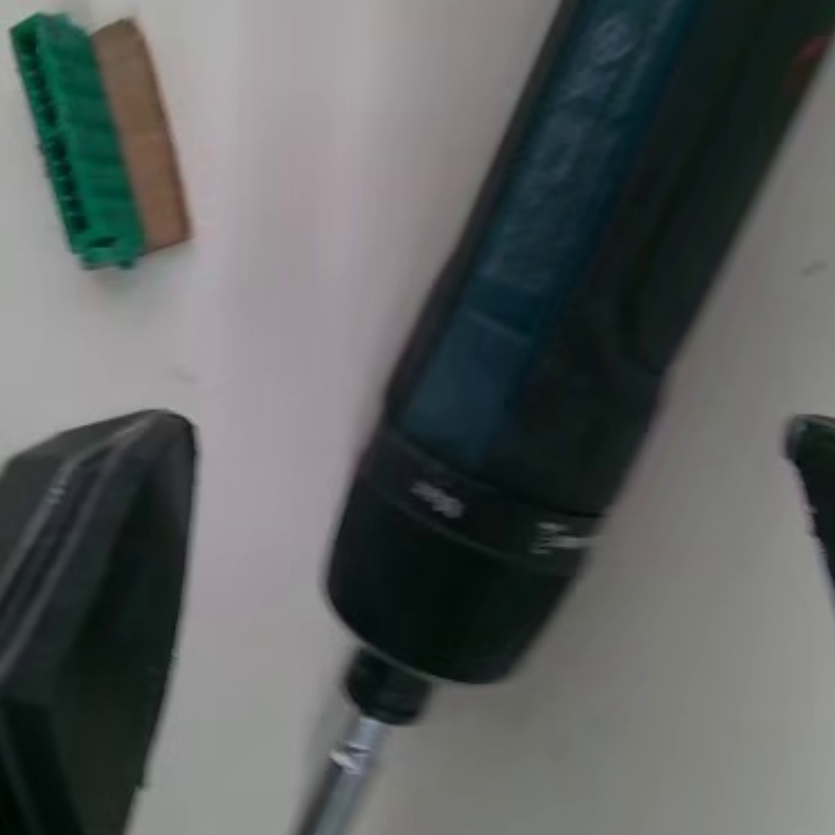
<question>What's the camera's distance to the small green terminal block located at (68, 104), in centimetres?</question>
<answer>15.9 cm</answer>
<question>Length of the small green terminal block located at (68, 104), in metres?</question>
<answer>0.046 m</answer>
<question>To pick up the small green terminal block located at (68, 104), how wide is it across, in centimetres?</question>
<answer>1.4 cm</answer>
